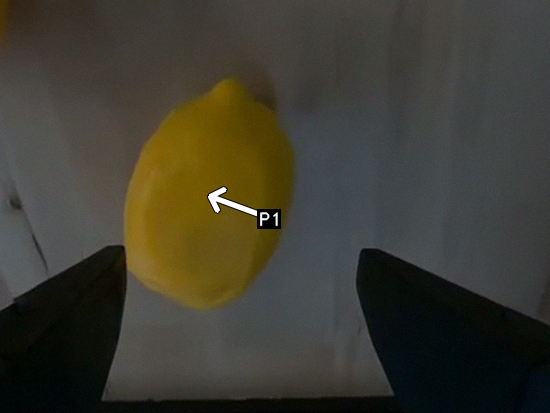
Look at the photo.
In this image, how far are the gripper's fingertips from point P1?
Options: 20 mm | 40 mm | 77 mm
20 mm
